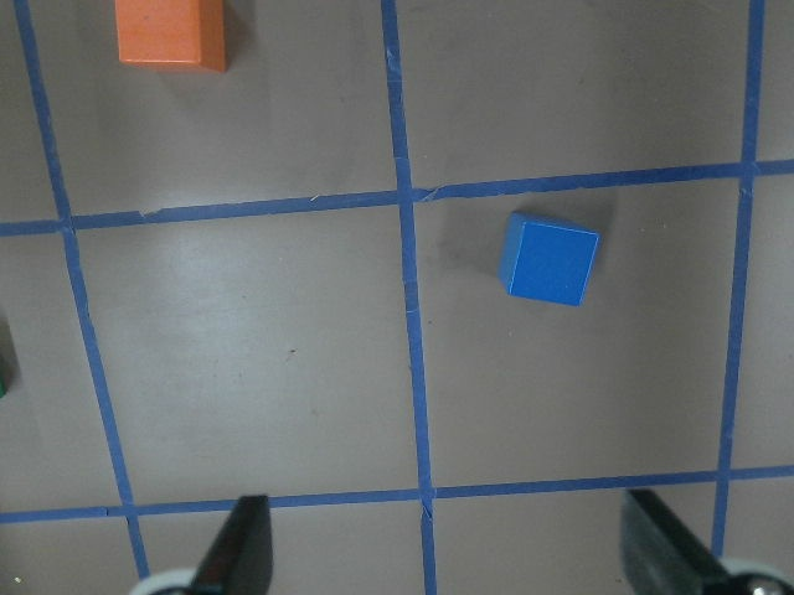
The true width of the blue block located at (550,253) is 0.057 m.
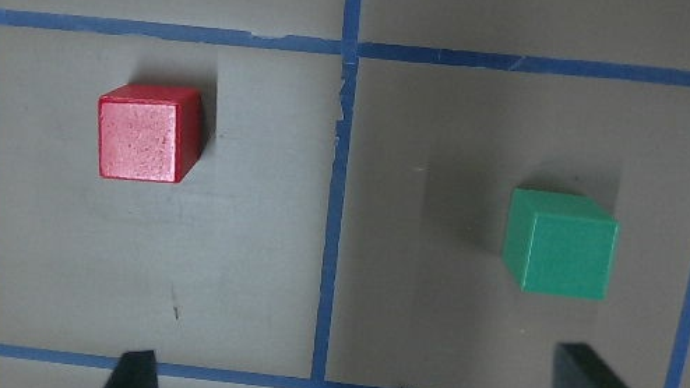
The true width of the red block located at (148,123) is 0.064 m.
